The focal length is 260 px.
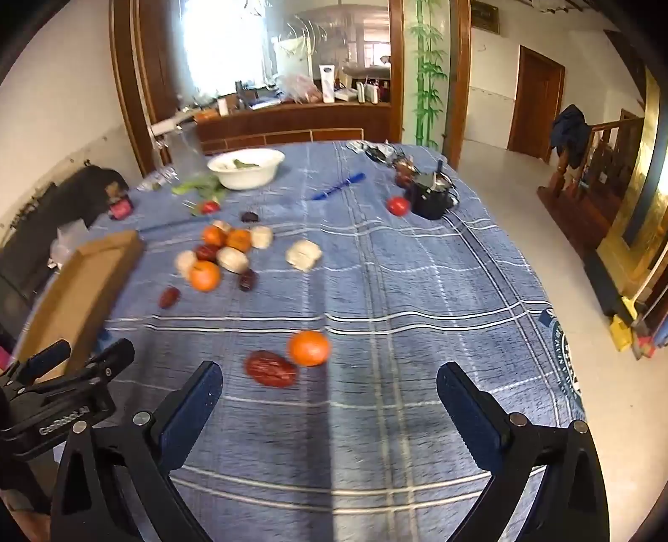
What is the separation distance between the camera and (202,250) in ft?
0.940

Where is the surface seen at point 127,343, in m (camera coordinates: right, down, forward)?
(-0.145, 0.048, 0.133)

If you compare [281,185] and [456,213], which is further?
[281,185]

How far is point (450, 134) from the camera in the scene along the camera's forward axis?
880 mm

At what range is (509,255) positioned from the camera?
29.0cm

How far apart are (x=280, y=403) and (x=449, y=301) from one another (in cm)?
19.3

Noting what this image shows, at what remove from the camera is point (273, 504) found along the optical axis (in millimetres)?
123

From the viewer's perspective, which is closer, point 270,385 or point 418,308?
point 270,385

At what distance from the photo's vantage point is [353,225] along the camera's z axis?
35.6 centimetres

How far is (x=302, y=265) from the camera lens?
0.295m

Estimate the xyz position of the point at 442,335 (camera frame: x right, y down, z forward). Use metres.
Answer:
(0.102, 0.059, 0.222)

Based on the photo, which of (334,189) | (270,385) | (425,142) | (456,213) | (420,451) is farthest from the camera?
(425,142)

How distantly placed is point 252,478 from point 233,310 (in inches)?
6.73

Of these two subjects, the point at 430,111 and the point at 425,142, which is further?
the point at 425,142

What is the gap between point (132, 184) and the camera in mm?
1208

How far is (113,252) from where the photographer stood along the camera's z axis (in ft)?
1.149

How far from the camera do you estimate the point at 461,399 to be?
0.077m

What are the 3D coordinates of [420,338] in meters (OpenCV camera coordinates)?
(0.080, 0.061, 0.223)

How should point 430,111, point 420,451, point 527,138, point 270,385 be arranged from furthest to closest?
point 527,138 → point 430,111 → point 270,385 → point 420,451

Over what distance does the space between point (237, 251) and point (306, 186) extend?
0.218m

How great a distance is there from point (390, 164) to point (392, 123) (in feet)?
1.607

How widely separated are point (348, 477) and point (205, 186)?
1.788ft
